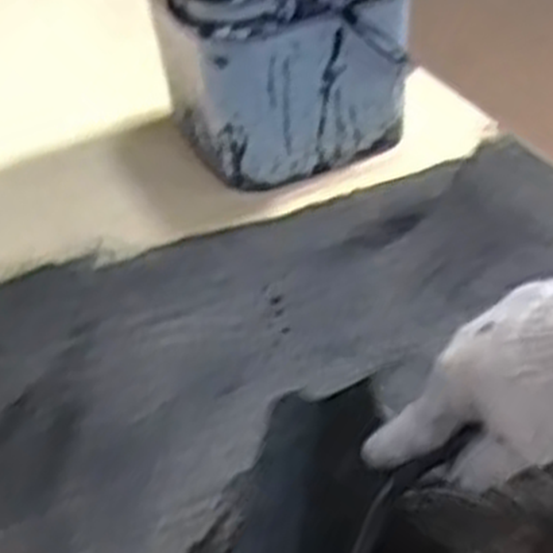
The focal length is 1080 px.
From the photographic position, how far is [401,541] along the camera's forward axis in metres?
0.614

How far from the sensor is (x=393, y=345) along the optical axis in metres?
0.745

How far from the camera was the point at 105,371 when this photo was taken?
2.492ft

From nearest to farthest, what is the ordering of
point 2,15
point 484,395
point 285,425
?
point 484,395 → point 285,425 → point 2,15

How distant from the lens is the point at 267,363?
0.748 meters

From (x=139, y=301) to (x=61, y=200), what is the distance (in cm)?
15.8

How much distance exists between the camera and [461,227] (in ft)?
2.748

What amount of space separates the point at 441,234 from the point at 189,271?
0.648 ft

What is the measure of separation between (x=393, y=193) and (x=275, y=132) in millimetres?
112

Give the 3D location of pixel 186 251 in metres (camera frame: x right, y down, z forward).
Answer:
(-0.071, -0.020, 0.853)

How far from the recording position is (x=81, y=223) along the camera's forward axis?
0.888 m

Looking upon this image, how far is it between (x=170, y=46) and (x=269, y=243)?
206 millimetres

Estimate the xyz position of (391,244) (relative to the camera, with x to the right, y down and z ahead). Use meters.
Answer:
(0.090, -0.025, 0.843)

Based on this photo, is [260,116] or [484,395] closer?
[484,395]

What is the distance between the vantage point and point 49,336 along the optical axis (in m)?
0.791

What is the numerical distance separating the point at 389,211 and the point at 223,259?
14.9 centimetres

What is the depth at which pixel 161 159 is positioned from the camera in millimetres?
955

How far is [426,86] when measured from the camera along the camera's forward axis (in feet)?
3.141

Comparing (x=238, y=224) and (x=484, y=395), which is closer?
(x=484, y=395)

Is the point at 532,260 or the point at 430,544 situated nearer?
the point at 430,544

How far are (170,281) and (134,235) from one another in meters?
0.073

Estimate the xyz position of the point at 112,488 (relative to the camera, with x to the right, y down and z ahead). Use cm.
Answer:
(-10.3, 13.3, 67.3)

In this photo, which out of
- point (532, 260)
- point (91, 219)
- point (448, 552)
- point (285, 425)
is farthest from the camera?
point (91, 219)
